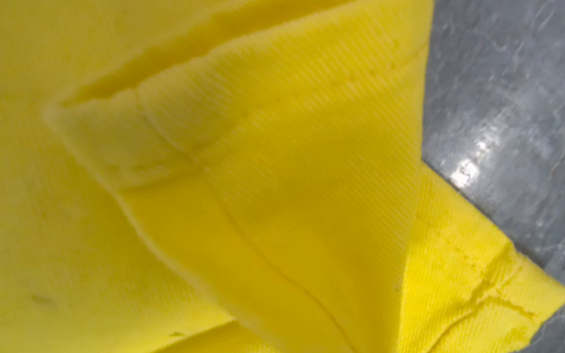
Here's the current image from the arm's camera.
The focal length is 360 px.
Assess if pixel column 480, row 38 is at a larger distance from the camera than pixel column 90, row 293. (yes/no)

no

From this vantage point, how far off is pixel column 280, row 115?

9.5 centimetres

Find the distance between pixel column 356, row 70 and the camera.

8.9 centimetres

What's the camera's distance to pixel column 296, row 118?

9.4 centimetres

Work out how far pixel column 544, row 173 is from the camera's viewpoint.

9.4 centimetres

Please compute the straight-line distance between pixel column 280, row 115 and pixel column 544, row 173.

7.7 centimetres

